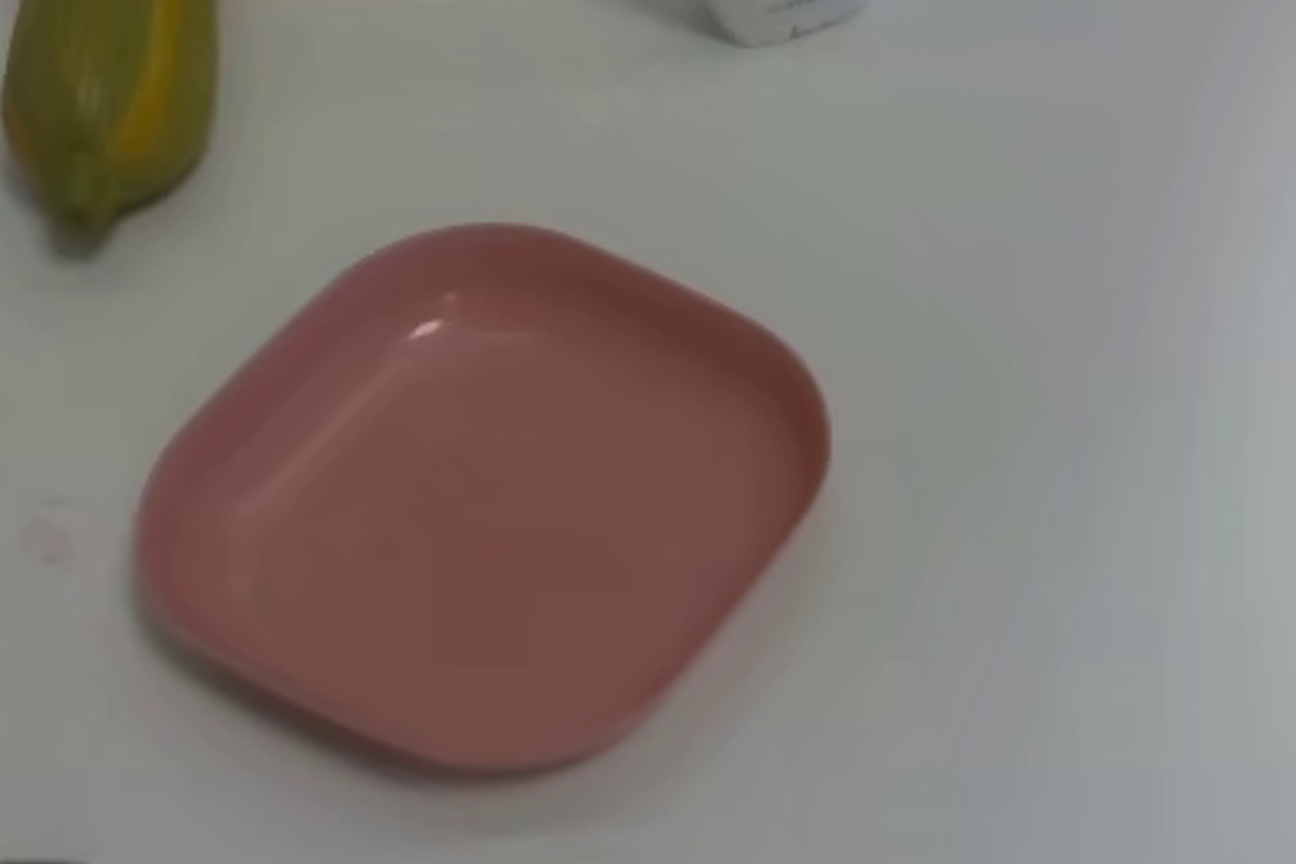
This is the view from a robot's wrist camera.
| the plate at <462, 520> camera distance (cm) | 45.5 |
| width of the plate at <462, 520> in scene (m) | 0.131 |
